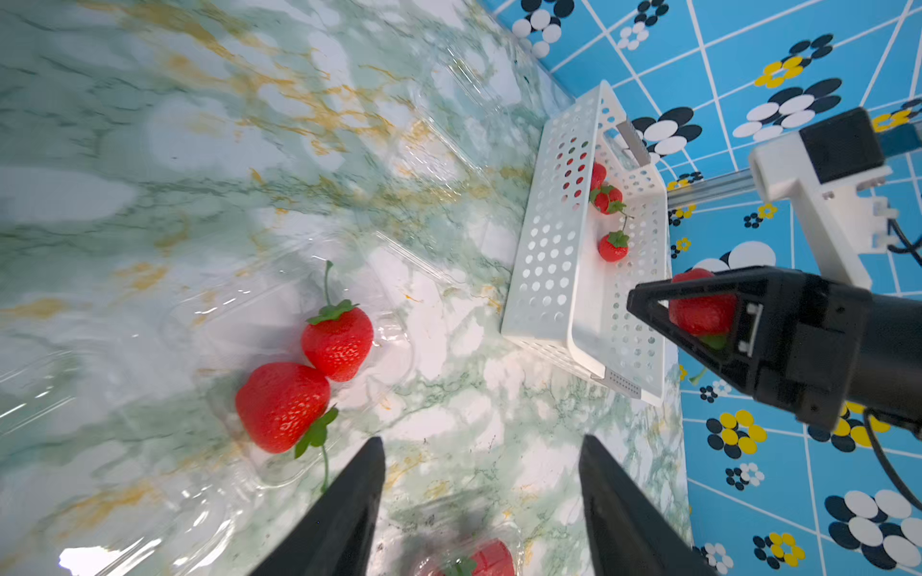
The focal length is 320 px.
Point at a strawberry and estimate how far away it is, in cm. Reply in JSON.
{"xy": [337, 337], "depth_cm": 18.2}
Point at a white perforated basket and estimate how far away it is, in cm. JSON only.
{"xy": [568, 318], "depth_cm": 25.5}
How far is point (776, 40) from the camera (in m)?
0.42
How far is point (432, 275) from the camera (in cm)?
27.0
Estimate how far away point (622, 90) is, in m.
0.52
